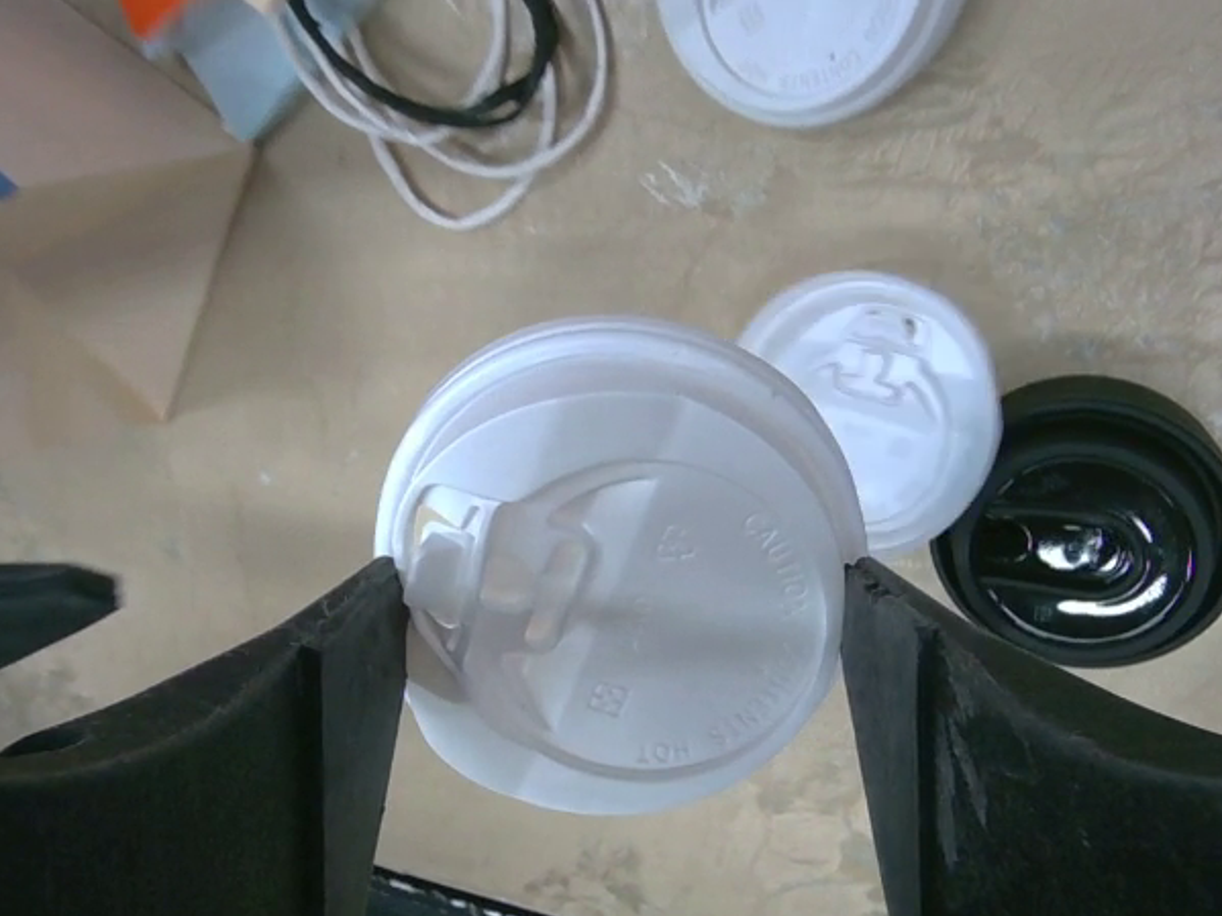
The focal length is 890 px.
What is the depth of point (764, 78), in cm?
26.4
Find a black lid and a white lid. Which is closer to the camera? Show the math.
Black lid: at (1092, 551), depth ≈ 26.0 cm
White lid: at (617, 529), depth ≈ 13.7 cm
Comparison: 13.7 < 26.0
Closer: white lid
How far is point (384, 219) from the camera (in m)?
0.351
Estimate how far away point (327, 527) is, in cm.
41.6
